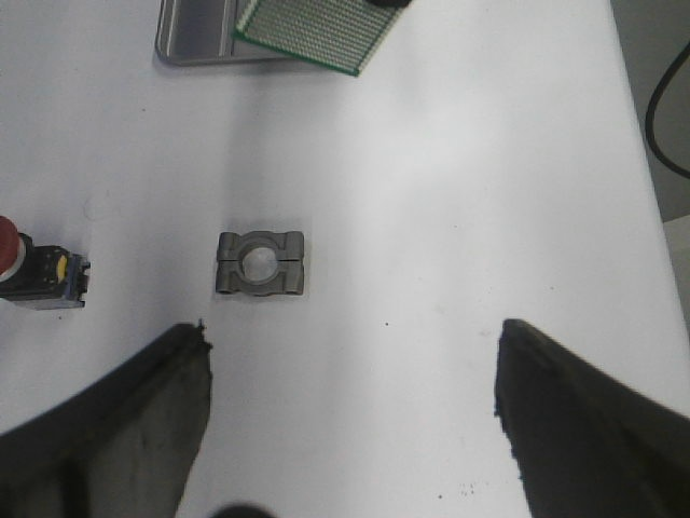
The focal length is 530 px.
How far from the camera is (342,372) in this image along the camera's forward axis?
30.4 centimetres

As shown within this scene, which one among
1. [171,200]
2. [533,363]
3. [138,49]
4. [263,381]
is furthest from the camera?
[138,49]

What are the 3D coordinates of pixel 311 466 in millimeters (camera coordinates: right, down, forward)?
(-19, 126, 289)

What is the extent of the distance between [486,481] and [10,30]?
0.47 meters

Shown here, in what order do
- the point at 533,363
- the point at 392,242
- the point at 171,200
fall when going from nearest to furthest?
the point at 533,363
the point at 392,242
the point at 171,200

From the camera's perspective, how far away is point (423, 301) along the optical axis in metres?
0.31

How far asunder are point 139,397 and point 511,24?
371mm

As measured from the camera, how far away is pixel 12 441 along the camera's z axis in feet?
0.23

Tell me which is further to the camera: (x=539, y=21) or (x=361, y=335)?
(x=539, y=21)

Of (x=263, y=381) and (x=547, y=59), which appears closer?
(x=263, y=381)

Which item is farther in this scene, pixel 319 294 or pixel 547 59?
pixel 547 59

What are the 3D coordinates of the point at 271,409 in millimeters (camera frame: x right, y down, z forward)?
(-42, 99, 301)

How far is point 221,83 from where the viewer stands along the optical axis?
38.2 centimetres

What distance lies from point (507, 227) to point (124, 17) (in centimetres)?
32.6

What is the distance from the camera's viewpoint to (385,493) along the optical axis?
11.07 inches

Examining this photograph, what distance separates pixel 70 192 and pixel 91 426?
0.33 m

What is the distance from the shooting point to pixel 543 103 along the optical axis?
0.35 meters

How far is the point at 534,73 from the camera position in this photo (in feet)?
1.18

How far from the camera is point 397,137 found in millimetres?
353

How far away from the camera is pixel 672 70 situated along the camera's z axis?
0.40m

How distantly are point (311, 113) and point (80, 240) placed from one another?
0.571ft

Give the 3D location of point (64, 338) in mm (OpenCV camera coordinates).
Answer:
(-172, 63, 326)

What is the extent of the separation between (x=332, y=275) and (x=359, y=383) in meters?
0.07
